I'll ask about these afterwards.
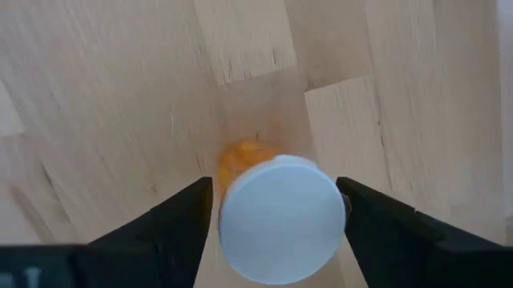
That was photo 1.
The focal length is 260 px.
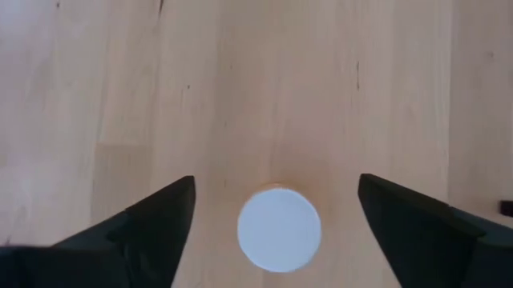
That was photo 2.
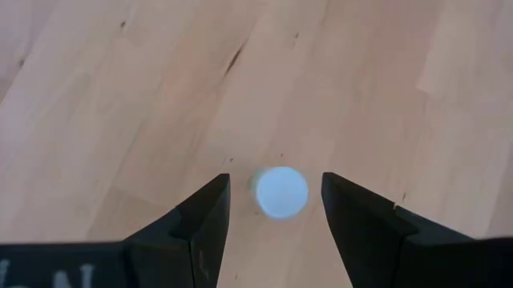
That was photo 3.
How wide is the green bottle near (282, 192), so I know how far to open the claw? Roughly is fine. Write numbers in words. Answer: three centimetres
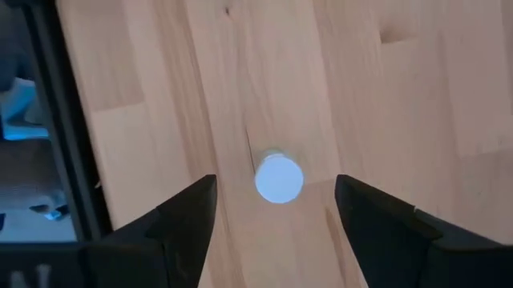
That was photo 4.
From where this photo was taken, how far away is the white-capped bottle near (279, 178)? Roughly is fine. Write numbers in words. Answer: fourteen centimetres
